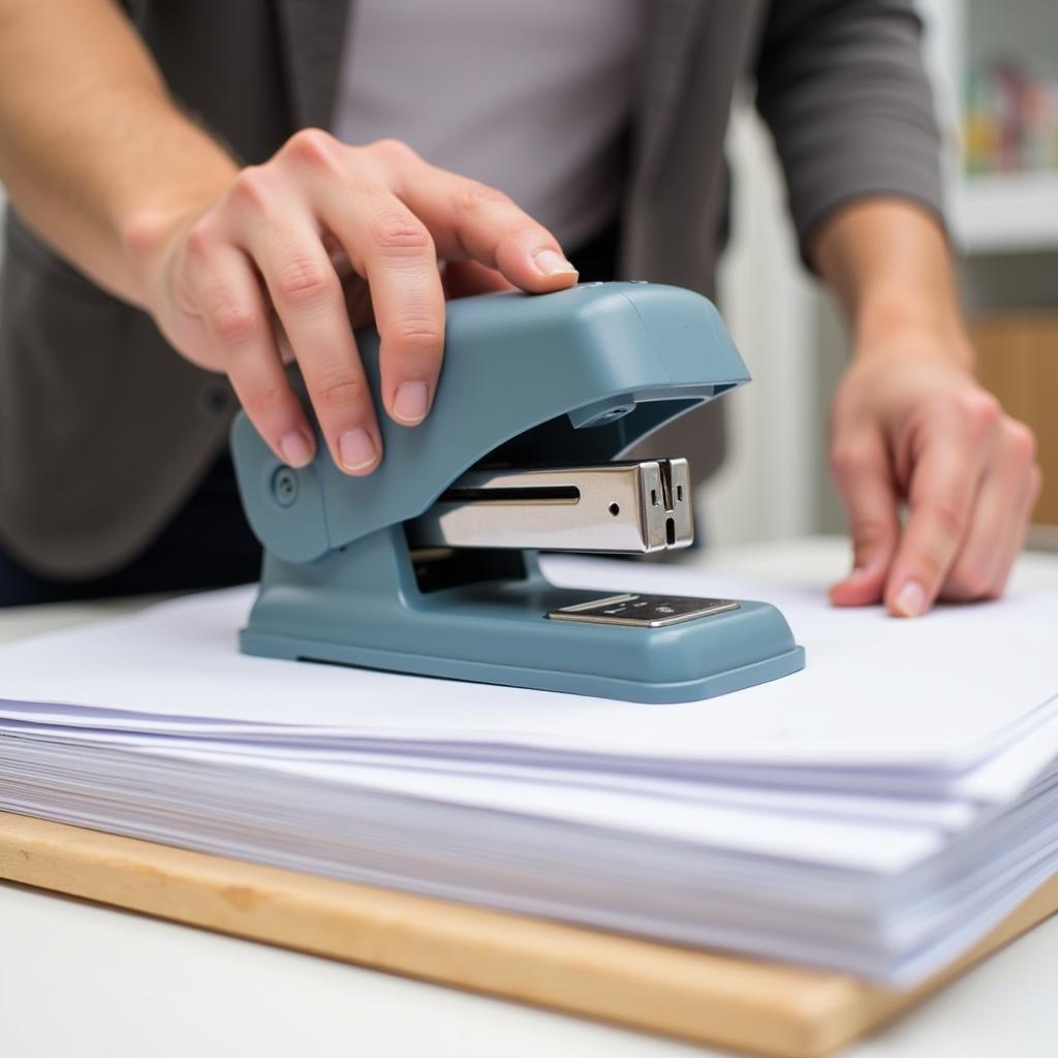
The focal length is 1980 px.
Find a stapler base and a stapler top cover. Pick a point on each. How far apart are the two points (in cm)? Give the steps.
Stapler base: at (503, 632), depth ≈ 54.3 cm
Stapler top cover: at (502, 401), depth ≈ 53.5 cm
Gap in the image plane ≈ 6.3 cm
Depth gap = 54.3 − 53.5 = 0.8 cm
Distance = √(gap in the image plane² + depth gap²) = √(6.3² + 0.8²) = 6.4 cm
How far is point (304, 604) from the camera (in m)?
0.596
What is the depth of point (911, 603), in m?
0.639
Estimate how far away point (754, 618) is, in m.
0.533
